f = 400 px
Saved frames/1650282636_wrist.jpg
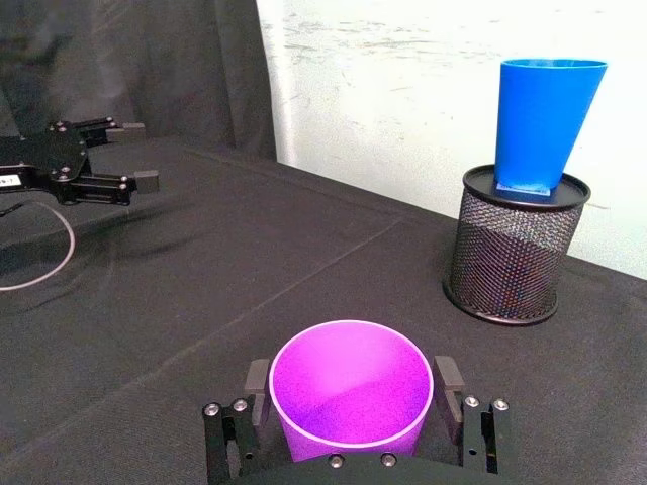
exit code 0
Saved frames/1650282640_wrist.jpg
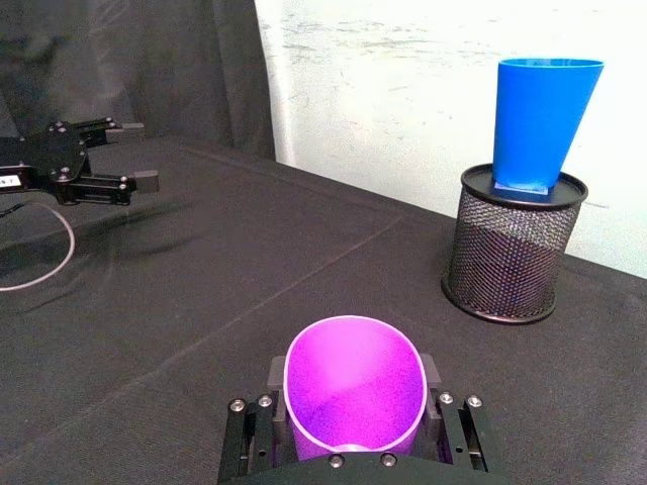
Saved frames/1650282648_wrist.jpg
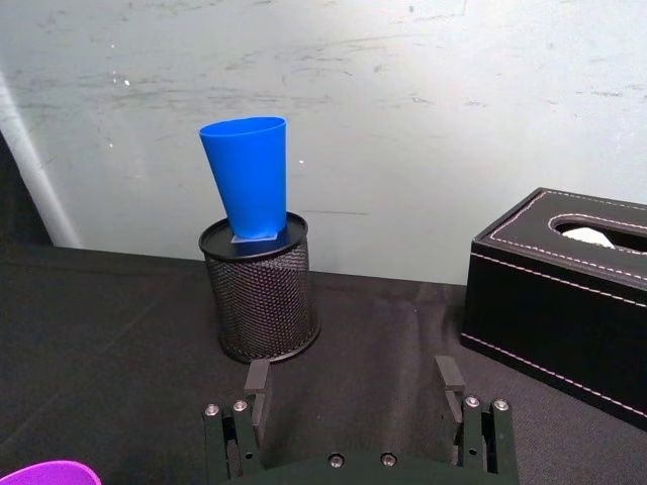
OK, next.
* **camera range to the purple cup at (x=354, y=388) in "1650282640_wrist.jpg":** 17.2 centimetres
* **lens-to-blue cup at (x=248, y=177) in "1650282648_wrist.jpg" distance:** 27.8 centimetres
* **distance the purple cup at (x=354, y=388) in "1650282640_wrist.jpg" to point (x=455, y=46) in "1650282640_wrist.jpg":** 65.0 centimetres
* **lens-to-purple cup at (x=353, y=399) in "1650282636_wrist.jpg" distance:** 17.4 centimetres
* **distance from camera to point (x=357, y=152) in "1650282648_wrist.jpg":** 63.6 centimetres
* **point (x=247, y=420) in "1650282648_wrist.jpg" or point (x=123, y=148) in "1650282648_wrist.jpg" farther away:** point (x=123, y=148) in "1650282648_wrist.jpg"
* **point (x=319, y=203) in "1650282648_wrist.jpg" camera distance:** 70.4 centimetres
